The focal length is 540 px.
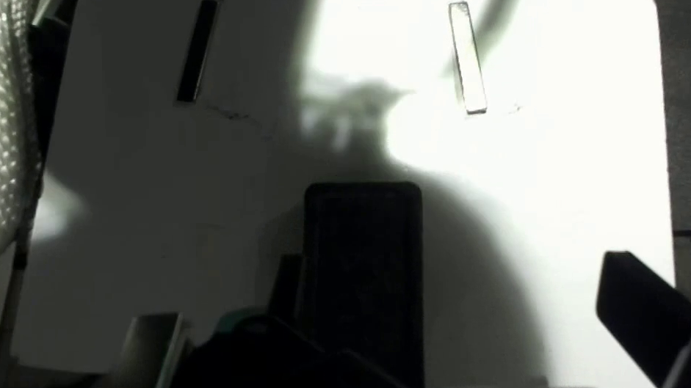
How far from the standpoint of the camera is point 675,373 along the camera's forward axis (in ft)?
0.30

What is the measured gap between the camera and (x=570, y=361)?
0.23 metres

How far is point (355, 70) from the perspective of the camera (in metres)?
0.28

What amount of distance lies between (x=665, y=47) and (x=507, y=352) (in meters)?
0.23

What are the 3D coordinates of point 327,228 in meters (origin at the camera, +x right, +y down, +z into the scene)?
(-0.008, 0.015, 0.238)

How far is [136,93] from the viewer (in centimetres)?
28.5

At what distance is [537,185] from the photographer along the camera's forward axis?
0.25m

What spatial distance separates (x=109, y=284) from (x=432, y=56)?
0.19 meters

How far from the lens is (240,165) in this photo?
0.27 m

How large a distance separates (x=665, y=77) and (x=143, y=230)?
1.019 ft

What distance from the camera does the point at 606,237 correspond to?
0.779ft

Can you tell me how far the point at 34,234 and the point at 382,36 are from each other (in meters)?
0.20

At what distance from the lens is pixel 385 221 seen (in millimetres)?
238

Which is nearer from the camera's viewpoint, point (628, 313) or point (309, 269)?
point (628, 313)

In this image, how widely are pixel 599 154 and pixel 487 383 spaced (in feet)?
0.39

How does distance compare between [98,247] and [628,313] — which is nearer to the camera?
[628,313]

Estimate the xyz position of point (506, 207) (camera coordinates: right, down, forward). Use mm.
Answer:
(74, 6, 246)

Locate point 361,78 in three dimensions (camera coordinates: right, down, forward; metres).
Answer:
(0.008, -0.058, 0.273)

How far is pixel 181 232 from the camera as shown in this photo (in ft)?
0.85

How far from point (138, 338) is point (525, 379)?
17.5cm

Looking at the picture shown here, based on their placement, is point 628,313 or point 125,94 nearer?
point 628,313
